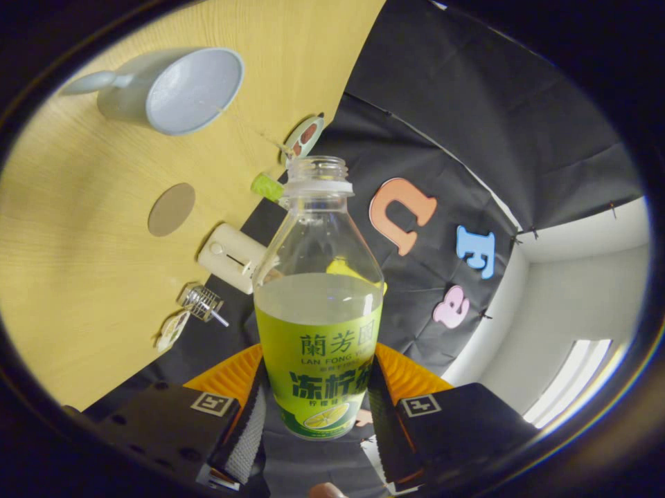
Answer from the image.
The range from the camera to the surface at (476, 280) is 101.6 cm.
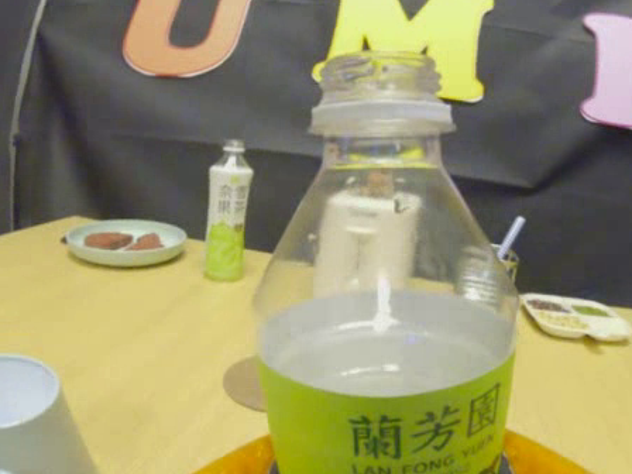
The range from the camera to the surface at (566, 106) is 71.4 cm.
